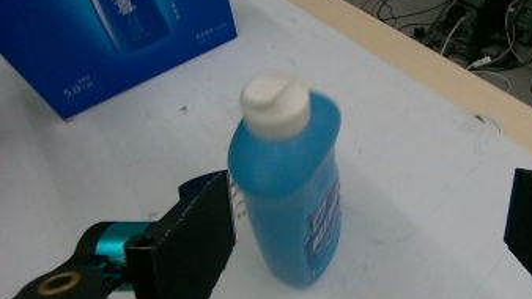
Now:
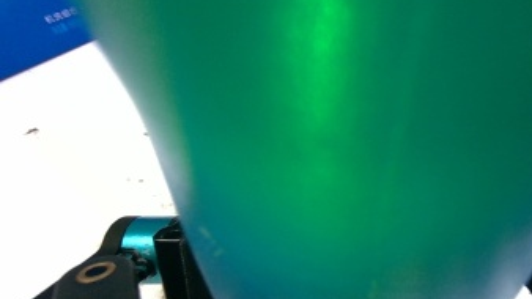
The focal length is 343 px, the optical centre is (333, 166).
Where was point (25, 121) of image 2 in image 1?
[179, 101]
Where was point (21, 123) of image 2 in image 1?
[174, 103]
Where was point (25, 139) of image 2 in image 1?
[178, 116]
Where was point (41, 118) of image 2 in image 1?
[188, 101]
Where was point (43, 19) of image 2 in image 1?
[195, 36]
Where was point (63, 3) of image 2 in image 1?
[207, 27]
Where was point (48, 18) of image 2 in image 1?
[198, 35]
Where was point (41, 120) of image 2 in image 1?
[188, 102]
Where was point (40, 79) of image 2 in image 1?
[188, 73]
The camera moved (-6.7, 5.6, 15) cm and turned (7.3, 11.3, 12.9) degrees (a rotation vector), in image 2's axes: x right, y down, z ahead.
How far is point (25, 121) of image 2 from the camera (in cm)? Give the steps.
Same point in image 1: (179, 101)
Lens distortion: small
With the camera's turn undone = (179, 101) rotated by (-7.3, -11.3, -12.9) degrees = (84, 188)
Parallax in y = 188 - 121 = 67 px
Pixels from centre = 188 - 166 = 22 px
Depth = (focal length * move down - pixels from centre * move ahead) / parallax = (343 * 5.6 - 22 * 15) / 67 = (1920.8 - 330) / 67 = 1590.8 / 67 = 23.7 cm
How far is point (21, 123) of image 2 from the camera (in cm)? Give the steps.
Same point in image 1: (174, 103)
Lens distortion: small
With the camera's turn undone = (174, 103) rotated by (-7.3, -11.3, -12.9) degrees = (78, 191)
Parallax in y = 191 - 123 = 68 px
Pixels from centre = 191 - 166 = 25 px
Depth = (focal length * move down - pixels from centre * move ahead) / parallax = (343 * 5.6 - 25 * 15) / 68 = (1920.8 - 375) / 68 = 1545.8 / 68 = 22.7 cm
